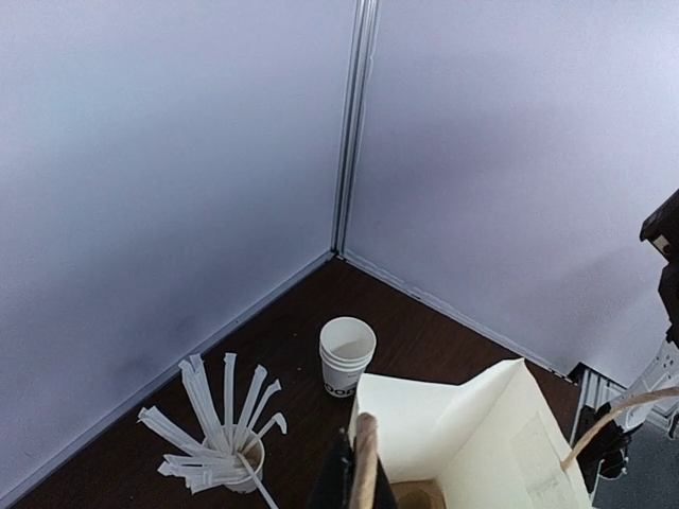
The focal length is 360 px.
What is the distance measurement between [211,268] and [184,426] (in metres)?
0.293

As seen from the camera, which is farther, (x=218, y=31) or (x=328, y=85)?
(x=328, y=85)

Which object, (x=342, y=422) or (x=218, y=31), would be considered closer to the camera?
(x=218, y=31)

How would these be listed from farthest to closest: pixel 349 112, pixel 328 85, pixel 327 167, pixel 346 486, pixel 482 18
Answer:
1. pixel 327 167
2. pixel 349 112
3. pixel 328 85
4. pixel 482 18
5. pixel 346 486

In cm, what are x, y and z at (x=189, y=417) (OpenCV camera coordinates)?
(-28.2, 26.8, 54.9)

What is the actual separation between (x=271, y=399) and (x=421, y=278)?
47.5cm

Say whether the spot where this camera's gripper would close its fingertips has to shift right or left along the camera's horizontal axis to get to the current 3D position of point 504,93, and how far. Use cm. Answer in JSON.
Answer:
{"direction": "right", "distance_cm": 28.5}

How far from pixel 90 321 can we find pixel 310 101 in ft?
1.830

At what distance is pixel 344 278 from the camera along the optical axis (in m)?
0.881

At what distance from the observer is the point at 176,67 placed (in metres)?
0.394

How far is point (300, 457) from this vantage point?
1.722 ft

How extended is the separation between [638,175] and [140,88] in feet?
2.611

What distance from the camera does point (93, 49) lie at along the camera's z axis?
288 millimetres

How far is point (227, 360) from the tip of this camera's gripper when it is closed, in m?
0.364

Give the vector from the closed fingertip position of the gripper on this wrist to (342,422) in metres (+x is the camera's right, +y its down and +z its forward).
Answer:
(-0.014, 0.221, 0.491)

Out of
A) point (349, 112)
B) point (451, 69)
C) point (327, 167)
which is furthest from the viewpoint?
point (327, 167)

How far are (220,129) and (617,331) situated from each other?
0.881 m

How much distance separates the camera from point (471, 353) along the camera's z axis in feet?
2.403

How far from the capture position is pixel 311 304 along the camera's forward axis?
79.8 cm

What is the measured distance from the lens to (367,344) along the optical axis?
561 millimetres

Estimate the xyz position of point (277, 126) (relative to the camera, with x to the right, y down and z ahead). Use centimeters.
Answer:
(-13.2, -25.4, 61.3)

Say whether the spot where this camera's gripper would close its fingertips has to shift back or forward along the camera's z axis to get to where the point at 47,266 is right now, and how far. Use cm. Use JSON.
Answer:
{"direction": "forward", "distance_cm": 25.9}

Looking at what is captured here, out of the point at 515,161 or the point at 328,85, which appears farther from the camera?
the point at 328,85

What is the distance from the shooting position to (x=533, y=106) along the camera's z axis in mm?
547

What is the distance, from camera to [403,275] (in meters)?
0.915

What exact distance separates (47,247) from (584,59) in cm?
85.8

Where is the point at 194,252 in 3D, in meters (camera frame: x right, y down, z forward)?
(-0.268, -0.022, 0.581)
